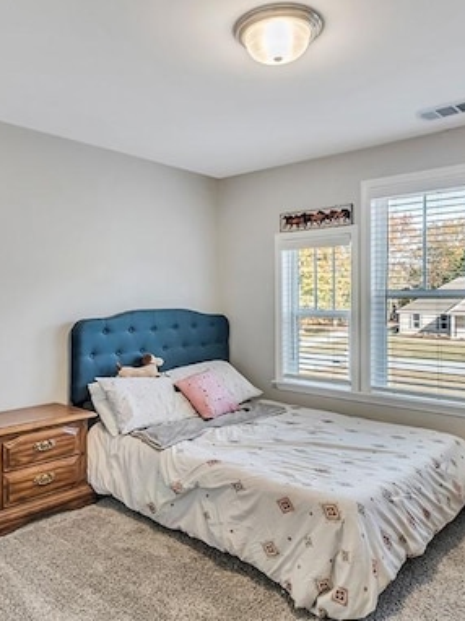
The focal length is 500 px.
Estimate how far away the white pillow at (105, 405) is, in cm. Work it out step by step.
Edge pixels: (91, 383), (115, 436)
True span ≈ 37.8 cm
Span in pixels = √((115 − 91)² + (436 − 383)²) = 58 px
Distance = focal length × true span / span in pixels = 500 × 37.8 / 58 = 325.9 cm
